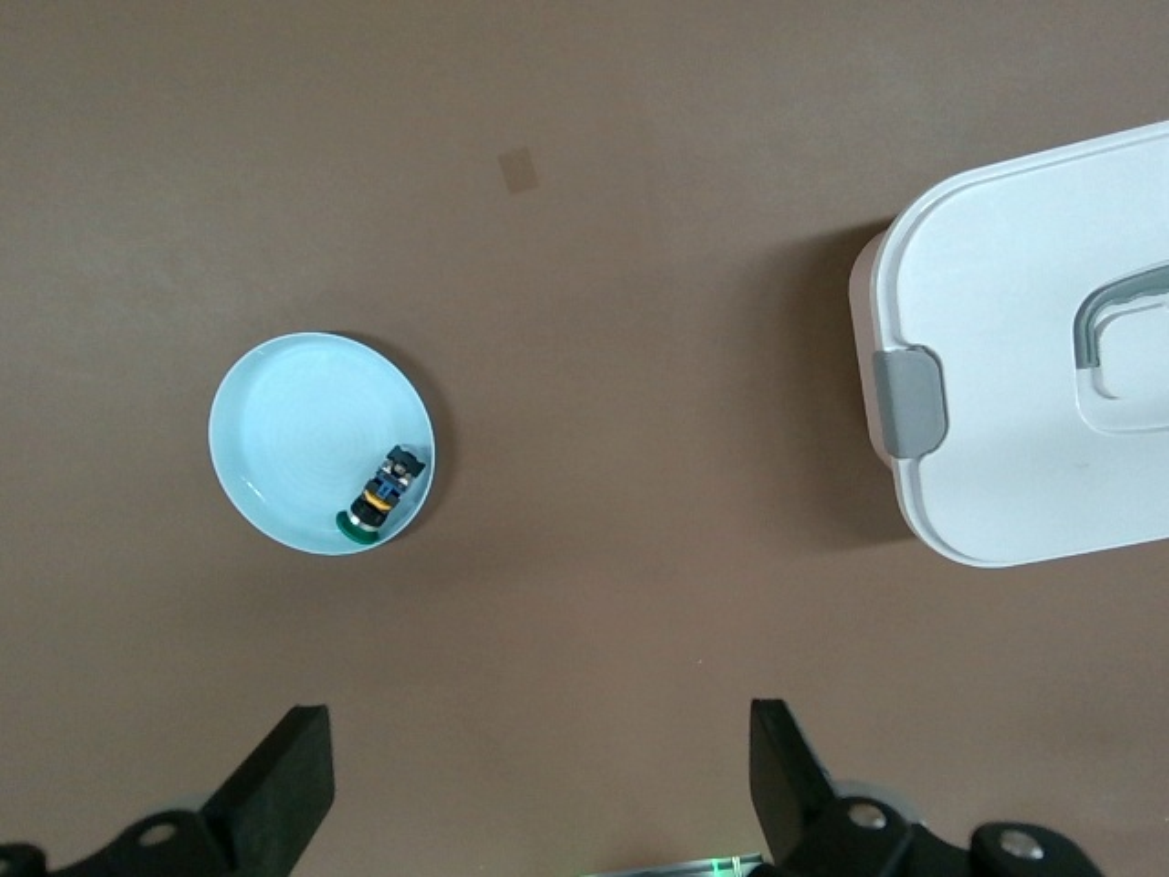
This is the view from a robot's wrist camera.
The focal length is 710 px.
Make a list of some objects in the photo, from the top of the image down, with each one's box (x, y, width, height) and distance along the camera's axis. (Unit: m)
white storage box: [851, 122, 318, 444]; 0.396 m
light blue plate: [208, 333, 227, 222]; 0.585 m
small toy figure: [336, 446, 90, 98]; 0.558 m

